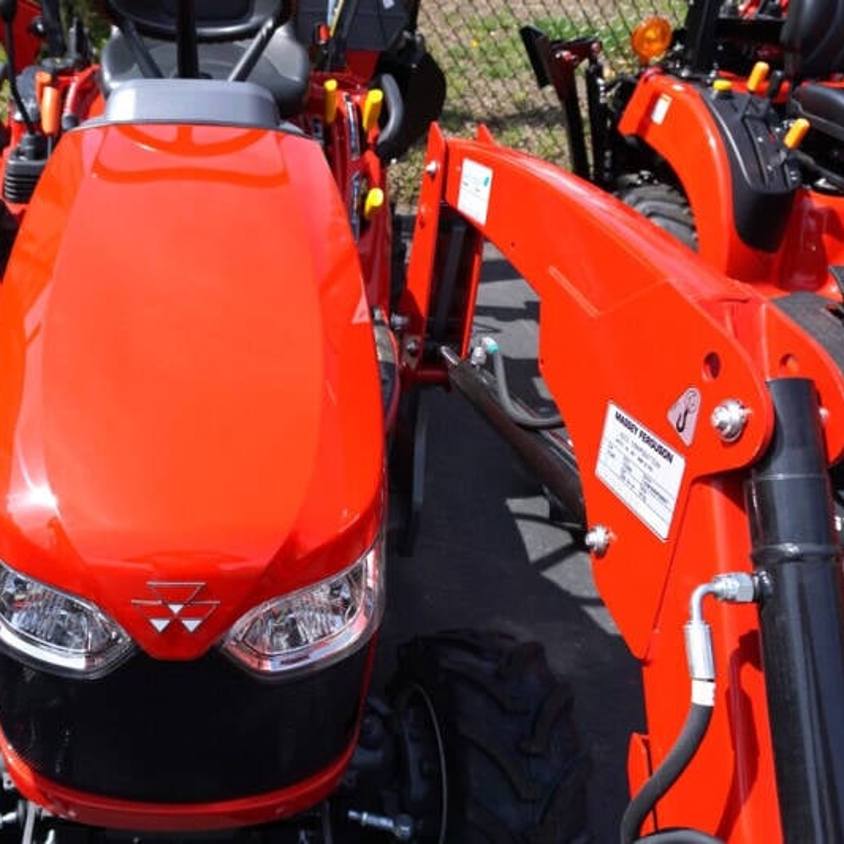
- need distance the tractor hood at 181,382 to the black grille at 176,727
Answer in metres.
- approximately 0.466 metres
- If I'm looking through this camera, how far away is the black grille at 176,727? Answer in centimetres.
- approximately 193.4 centimetres
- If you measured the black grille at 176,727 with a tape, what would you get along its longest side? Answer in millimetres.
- approximately 480 millimetres
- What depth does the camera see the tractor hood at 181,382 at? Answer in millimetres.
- approximately 1967 millimetres
